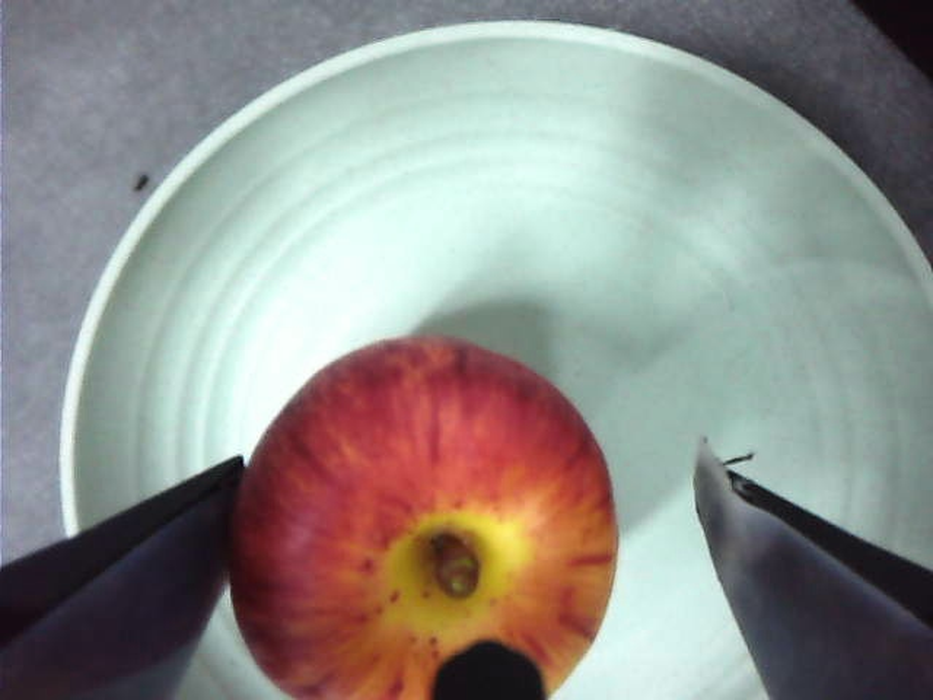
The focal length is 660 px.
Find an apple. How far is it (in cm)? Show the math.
Position in the image: (426, 509)
Edges: (233, 518), (614, 518)
Apparent size = 614 - 233 = 381 px
True size ≈ 6.1 cm
Distance = focal length · true size / apparent size = 660 · 6.1 / 381 = 10.6 cm
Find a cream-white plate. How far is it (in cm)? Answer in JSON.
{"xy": [580, 200], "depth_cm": 16.3}
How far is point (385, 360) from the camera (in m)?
0.106
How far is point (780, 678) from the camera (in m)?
0.105
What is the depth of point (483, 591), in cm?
10.1
